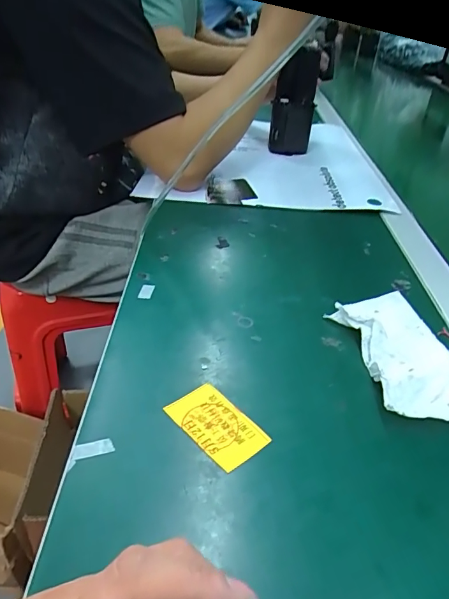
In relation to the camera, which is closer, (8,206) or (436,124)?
(8,206)

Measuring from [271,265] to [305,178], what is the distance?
0.826 feet

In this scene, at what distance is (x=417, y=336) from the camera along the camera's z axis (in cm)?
35.6

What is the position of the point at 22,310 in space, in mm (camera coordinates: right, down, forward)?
(-386, 21, 839)

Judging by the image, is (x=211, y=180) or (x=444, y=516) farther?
(x=211, y=180)

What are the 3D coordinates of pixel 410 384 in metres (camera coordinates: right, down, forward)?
(0.133, 0.061, 0.313)

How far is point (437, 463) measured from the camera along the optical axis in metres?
0.278

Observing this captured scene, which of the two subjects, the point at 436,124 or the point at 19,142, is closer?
the point at 19,142

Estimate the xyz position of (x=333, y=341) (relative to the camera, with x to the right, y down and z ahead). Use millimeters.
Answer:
(92, 36, 372)

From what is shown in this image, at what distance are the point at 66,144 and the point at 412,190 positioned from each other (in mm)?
1330

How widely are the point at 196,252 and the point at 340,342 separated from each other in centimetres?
18.4

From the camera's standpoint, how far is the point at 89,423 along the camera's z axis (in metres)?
0.291

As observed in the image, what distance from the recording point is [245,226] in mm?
525

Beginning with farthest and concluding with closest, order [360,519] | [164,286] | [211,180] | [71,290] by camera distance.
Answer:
[71,290], [211,180], [164,286], [360,519]

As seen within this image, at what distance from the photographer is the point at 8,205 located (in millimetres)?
665

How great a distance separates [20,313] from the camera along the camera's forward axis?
840mm

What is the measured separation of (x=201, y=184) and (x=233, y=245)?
0.471ft

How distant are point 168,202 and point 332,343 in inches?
11.99

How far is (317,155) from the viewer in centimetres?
72.9

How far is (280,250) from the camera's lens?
0.486 meters

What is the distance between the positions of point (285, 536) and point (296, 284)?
0.795ft

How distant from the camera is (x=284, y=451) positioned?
28.3 cm

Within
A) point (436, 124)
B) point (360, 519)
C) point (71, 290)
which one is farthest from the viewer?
point (436, 124)
